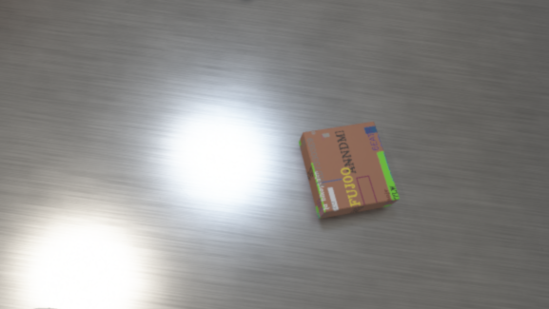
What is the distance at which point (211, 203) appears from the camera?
17.09 inches

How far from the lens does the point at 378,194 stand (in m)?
0.432

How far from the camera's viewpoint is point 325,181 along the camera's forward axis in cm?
43.0

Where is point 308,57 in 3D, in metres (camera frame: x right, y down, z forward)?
(0.039, -0.111, 0.513)

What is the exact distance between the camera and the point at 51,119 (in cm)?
44.5

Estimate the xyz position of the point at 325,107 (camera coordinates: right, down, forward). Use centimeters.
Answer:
(5.6, -5.1, 49.1)

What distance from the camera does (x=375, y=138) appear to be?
17.88 inches

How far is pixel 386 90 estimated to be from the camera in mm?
509

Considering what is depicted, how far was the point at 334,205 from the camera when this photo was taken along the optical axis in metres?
0.422

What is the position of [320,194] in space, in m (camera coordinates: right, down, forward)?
(0.043, 0.038, 0.425)

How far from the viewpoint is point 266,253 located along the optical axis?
1.388ft

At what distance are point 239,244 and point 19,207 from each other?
0.213 meters

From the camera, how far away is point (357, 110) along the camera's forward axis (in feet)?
1.622

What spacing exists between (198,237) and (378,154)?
0.635 ft
